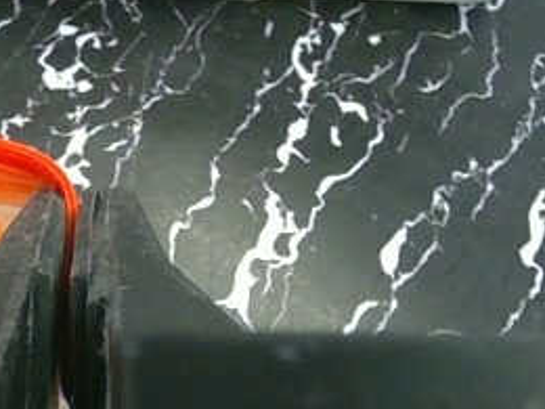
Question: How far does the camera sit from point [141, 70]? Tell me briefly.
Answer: 45.5 cm or so.

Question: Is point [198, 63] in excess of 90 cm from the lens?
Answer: no

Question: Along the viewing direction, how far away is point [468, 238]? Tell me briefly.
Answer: Looks like 47.0 cm.

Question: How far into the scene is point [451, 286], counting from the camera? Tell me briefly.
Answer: About 45.6 cm from the camera.

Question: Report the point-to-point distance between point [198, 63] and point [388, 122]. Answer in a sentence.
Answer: That's roughly 10.3 cm.

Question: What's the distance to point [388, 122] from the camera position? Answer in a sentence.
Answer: Point [388, 122] sits about 48.4 cm away.

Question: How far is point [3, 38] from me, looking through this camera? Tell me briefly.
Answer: Depth: 43.9 cm.

